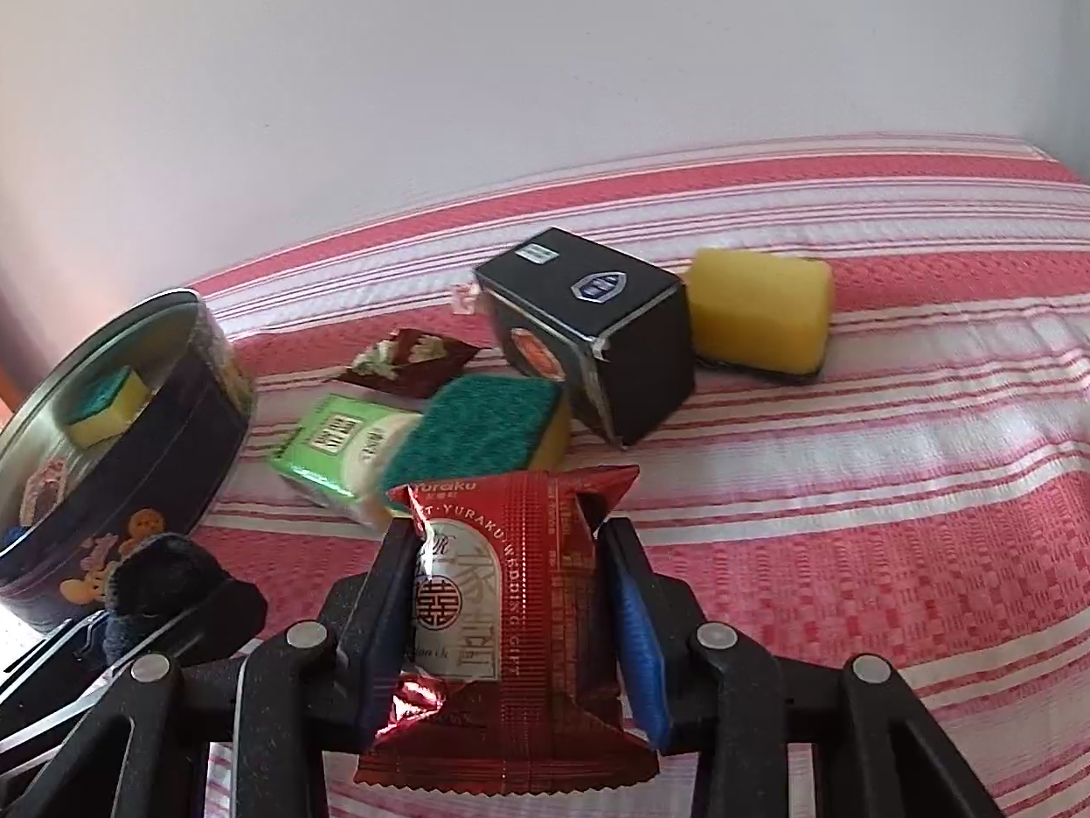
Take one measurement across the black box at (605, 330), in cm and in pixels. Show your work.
Physical size: about 9.8 cm
Edges: (508, 250), (687, 397)
Size in pixels = sqrt((687 - 508)^2 + (397 - 250)^2) = 232 px
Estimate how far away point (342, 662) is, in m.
0.072
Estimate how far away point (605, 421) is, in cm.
19.8
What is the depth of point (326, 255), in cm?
48.1
